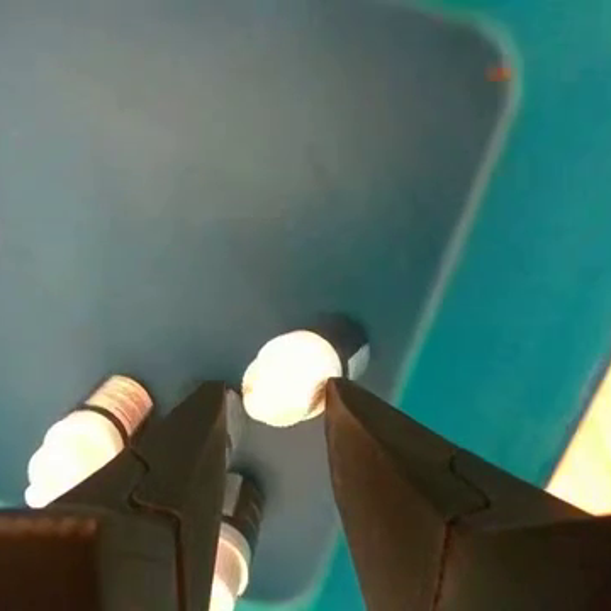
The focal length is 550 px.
**Question:** to reach the tray at x=190, y=187 the gripper should move how much each direction in its frame
(in inches)
**Answer:** left: 0.8 inches, then up: 1.4 inches, then forward: 1.8 inches

**Question:** In the gripper's own frame, where vertically is the tiny white-capped food coloring bottle at x=289, y=377 compared with the gripper's line of pointing in inches?
**Answer:** up: 0.2 inches

**Question:** Range to the tiny white-capped food coloring bottle at x=289, y=377 in inches?
**Answer:** 4.3 inches

